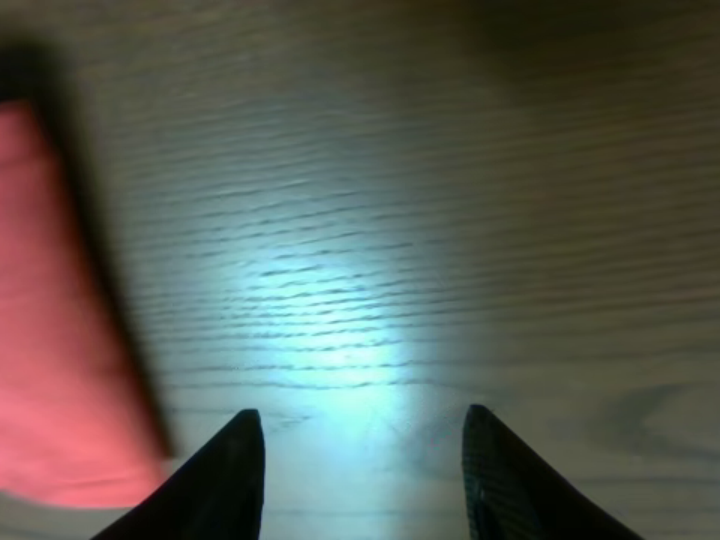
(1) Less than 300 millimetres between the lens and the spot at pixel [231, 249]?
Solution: Yes
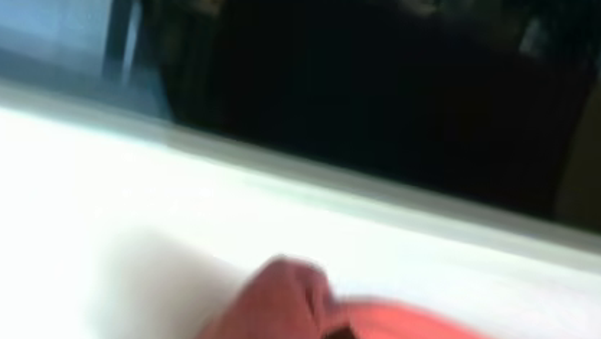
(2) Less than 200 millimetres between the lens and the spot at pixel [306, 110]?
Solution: No
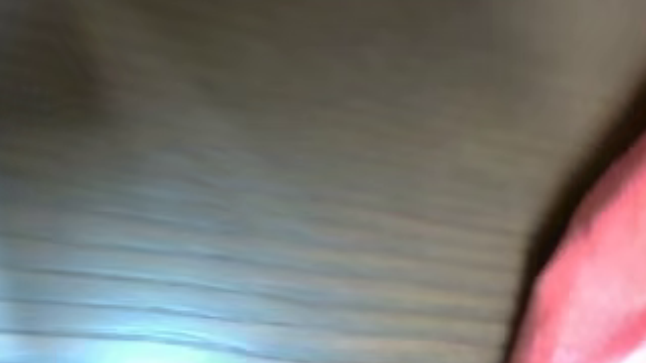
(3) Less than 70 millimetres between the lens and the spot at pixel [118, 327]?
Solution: No
